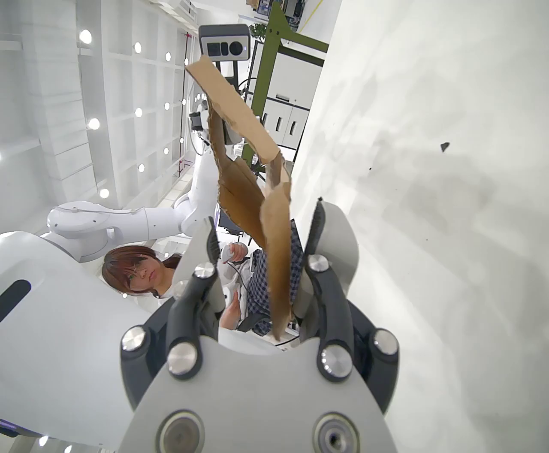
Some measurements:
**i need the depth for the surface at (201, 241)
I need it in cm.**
10.2 centimeters.

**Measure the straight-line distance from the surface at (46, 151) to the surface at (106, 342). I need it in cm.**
506.6 centimeters.

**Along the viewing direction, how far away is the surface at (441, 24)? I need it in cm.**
16.6 centimeters.

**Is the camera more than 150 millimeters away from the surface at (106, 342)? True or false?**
True.

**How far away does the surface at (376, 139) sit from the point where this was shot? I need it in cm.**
25.3 centimeters.

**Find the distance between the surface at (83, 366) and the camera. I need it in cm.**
26.0 centimeters.

